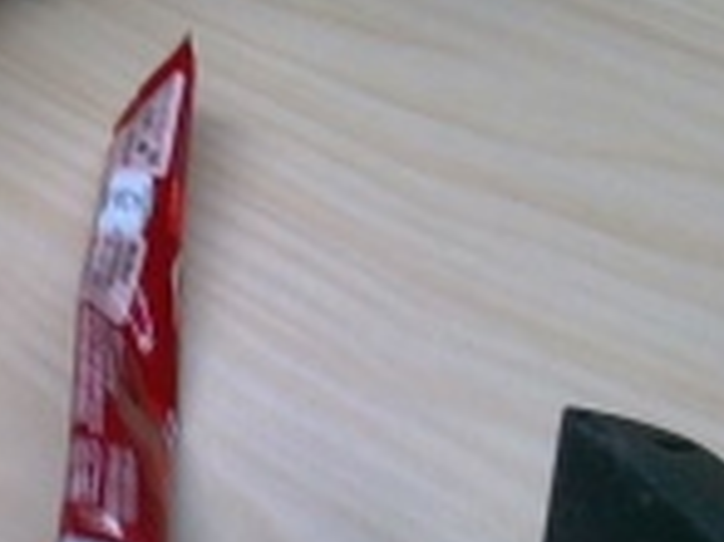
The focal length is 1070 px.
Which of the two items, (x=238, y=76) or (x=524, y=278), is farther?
(x=238, y=76)

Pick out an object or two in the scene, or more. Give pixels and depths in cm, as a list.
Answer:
- stick [115,475]: 15.0 cm

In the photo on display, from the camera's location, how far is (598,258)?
0.21 m

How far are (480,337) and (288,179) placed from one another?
5.0cm

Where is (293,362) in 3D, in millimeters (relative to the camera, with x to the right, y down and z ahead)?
(-12, 16, 188)

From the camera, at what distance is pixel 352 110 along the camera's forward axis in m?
0.23

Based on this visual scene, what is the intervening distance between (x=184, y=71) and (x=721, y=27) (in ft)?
0.40

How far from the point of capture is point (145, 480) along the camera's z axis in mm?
156

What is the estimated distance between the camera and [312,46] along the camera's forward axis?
0.24 m

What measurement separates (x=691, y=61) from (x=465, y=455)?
11.3 cm

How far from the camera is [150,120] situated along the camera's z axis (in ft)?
0.65

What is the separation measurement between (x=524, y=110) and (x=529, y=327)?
0.06 meters

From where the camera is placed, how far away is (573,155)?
22.9cm

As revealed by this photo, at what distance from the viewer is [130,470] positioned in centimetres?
15.3

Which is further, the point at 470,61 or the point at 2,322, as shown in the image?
the point at 470,61

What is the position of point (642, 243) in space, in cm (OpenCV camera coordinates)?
(5.0, -0.4, 21.5)

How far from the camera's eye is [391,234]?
0.21 m

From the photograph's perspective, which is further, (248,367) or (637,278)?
(637,278)
